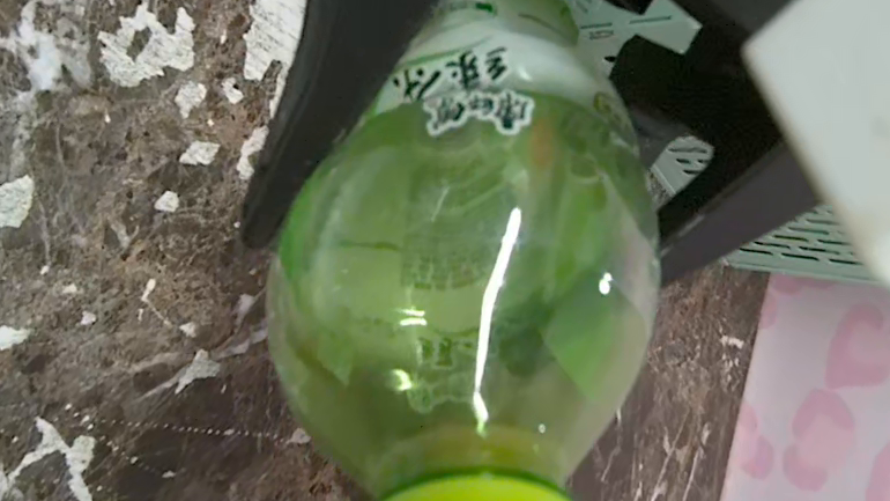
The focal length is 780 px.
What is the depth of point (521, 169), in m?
0.110
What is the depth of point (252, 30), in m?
0.309
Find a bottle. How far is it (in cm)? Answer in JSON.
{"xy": [465, 275], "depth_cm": 10.5}
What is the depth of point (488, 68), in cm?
11.7
